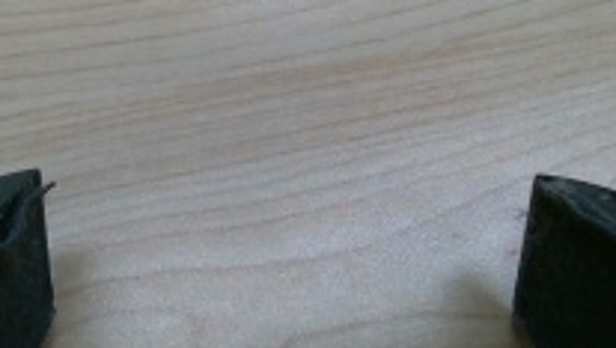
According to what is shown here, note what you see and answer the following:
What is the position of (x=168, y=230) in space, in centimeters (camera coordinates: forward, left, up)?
(12.6, 2.8, -1.1)

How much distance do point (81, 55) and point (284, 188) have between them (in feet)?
0.182

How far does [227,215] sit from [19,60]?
0.198 ft

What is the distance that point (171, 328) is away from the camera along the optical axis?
11.8 centimetres

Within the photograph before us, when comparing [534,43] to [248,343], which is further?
[534,43]

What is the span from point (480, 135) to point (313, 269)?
0.047 m

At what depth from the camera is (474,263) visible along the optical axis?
0.427ft

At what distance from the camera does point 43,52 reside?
0.141 meters

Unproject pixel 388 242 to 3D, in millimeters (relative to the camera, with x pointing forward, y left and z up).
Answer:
(130, -15, -14)

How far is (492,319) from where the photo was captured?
0.125m

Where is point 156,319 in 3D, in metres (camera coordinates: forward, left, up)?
(0.118, 0.029, -0.027)

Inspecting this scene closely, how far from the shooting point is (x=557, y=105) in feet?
0.487

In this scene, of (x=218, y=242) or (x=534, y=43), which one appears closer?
(x=218, y=242)

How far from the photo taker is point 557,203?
0.304 feet

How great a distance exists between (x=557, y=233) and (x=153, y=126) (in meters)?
0.081

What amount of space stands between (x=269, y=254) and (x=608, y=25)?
0.318 feet

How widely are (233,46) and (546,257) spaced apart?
8.3cm

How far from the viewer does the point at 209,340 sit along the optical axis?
0.385 ft

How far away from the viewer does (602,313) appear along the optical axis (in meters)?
0.085

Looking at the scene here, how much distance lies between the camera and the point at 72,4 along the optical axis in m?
0.147

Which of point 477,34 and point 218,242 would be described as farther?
point 477,34
